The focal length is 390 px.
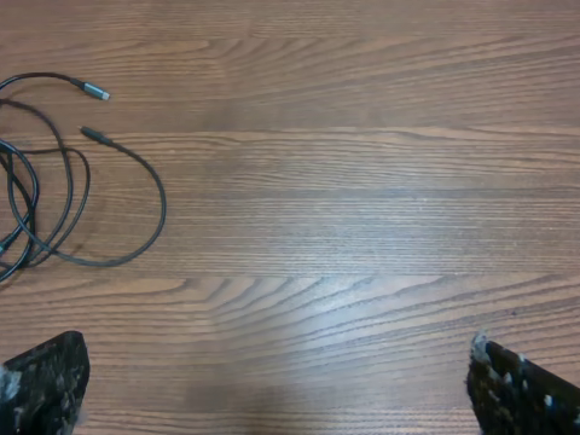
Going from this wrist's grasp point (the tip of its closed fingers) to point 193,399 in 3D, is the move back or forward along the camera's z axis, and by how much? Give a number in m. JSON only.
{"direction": "forward", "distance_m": 0.261}

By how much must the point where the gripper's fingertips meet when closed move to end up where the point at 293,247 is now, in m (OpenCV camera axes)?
(0.005, -0.004, 0.301)

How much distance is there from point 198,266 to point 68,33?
1.107ft

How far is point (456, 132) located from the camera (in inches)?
17.00

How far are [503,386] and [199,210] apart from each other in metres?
0.355

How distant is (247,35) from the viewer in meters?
0.469

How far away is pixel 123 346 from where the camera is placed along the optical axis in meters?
0.369

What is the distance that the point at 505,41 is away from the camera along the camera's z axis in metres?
0.466

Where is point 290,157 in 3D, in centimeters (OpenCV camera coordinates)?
(0.0, -6.4, 42.3)

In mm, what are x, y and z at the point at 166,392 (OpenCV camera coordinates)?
(-114, 161, 358)

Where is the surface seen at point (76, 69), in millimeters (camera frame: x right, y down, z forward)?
(-252, -175, 456)

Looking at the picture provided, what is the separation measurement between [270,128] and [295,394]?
272 millimetres

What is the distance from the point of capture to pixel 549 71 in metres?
0.454

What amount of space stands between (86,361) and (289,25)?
464mm

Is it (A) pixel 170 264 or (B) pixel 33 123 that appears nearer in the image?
(A) pixel 170 264

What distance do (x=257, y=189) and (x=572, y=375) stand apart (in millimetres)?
346

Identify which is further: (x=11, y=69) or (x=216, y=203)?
(x=11, y=69)

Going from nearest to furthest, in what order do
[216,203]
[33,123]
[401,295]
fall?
[401,295]
[216,203]
[33,123]

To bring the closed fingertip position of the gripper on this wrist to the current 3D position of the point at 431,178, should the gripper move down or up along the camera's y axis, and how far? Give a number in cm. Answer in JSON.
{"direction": "up", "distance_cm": 7.5}

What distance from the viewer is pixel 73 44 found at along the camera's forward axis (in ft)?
1.530

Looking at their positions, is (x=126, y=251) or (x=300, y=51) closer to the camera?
(x=126, y=251)

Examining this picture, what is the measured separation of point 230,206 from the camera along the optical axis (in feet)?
1.339

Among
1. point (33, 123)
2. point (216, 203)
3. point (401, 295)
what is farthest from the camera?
point (33, 123)

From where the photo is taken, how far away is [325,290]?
0.384m

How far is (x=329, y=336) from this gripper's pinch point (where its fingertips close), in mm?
291

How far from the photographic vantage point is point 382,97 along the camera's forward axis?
0.444 metres

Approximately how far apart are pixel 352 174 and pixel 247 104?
14.2 cm
